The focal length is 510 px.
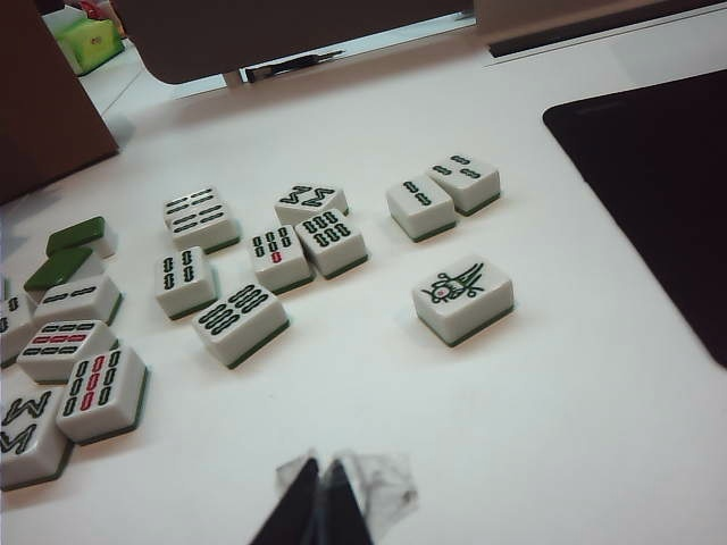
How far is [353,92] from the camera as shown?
58.4 centimetres

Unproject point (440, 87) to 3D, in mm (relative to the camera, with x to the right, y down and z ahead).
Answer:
(69, -192, 535)

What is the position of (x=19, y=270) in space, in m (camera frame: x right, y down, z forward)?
(-0.298, -0.003, 0.437)

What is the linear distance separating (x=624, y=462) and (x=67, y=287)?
13.71 inches

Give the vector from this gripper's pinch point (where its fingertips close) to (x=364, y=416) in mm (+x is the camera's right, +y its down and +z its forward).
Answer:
(5, 30, 150)

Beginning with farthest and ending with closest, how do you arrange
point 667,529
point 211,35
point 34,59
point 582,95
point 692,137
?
1. point 211,35
2. point 34,59
3. point 582,95
4. point 692,137
5. point 667,529

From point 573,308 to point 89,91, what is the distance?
0.92 meters

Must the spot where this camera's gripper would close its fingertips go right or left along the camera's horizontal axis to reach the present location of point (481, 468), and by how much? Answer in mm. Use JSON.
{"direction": "right", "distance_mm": 53}

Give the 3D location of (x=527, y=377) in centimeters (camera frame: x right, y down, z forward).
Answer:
(7.2, 4.8, 24.0)

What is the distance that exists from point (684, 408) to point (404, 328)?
0.436 feet

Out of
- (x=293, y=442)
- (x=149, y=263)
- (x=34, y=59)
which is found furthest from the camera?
(x=34, y=59)

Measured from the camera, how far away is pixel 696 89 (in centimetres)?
40.5

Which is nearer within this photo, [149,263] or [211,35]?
[149,263]

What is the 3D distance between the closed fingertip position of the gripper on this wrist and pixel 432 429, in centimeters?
14.4

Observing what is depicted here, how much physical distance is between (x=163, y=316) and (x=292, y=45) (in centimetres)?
46.2

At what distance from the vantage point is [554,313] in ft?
0.87

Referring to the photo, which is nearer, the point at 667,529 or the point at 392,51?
the point at 667,529

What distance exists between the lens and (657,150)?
13.95 inches

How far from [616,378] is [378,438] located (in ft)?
0.36

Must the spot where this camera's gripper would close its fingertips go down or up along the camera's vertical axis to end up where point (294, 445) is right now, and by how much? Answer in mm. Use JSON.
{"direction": "down", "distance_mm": 42}

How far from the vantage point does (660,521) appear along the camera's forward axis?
183mm

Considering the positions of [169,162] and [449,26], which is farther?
[449,26]

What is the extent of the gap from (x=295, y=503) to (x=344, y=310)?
22.3 cm

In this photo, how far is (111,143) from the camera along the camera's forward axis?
1.957ft

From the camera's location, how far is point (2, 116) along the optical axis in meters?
0.53

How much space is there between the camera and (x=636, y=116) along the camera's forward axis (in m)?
0.40

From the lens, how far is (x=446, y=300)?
26.0cm
